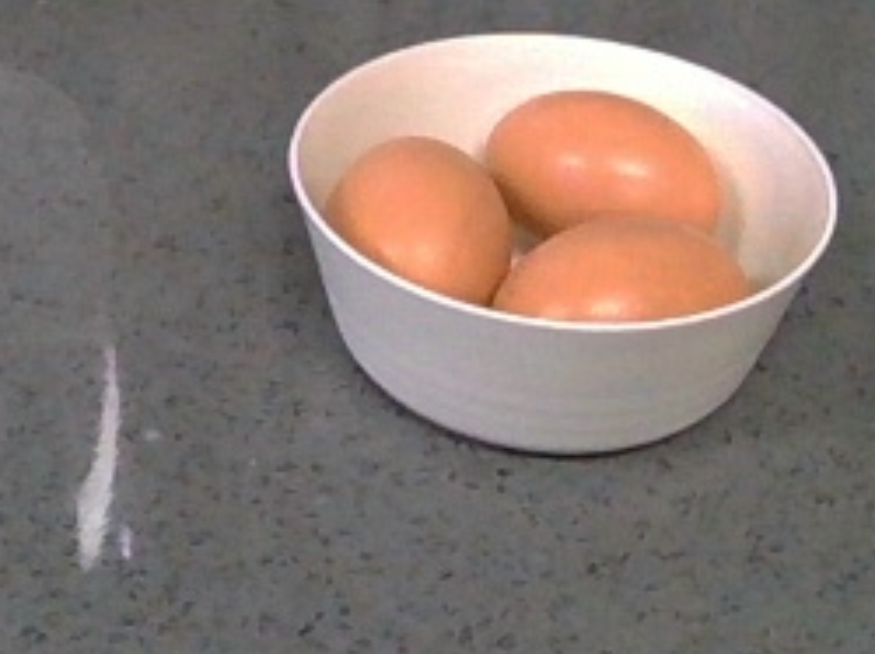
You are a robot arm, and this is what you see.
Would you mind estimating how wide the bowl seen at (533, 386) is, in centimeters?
Around 10.7 cm
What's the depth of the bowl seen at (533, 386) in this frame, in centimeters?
Around 27.4 cm
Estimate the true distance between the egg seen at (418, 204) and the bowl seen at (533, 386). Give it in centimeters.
Around 4.9 cm
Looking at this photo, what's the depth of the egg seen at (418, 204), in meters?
Around 0.303 m
